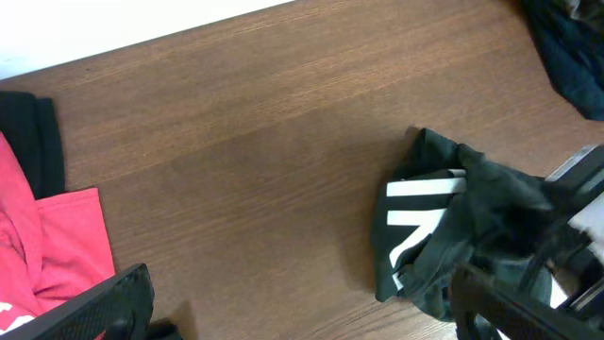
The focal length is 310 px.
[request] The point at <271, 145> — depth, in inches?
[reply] Approx. 14.4 inches
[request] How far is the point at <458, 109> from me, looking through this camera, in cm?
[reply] Approx. 40.2 centimetres
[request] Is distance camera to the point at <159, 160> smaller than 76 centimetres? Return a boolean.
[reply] True
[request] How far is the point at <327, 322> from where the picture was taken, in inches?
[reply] Approx. 13.5 inches
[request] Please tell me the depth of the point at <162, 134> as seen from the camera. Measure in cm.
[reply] Approx. 35.3 centimetres
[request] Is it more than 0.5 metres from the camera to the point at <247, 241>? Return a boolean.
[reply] False
